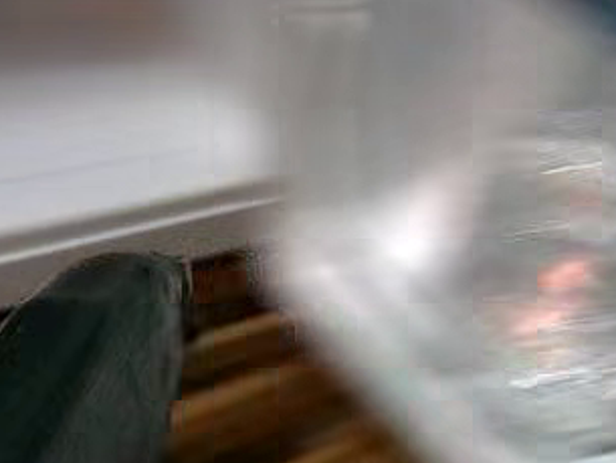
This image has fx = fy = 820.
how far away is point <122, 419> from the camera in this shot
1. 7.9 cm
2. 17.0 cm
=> 1
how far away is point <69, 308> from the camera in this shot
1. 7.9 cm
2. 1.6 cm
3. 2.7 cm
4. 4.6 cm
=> 1
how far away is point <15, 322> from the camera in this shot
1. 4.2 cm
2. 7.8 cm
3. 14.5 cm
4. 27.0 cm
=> 2
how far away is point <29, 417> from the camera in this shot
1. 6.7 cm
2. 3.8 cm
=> 1
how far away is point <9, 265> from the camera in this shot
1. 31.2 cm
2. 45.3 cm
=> 1
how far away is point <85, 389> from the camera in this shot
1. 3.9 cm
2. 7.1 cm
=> 2
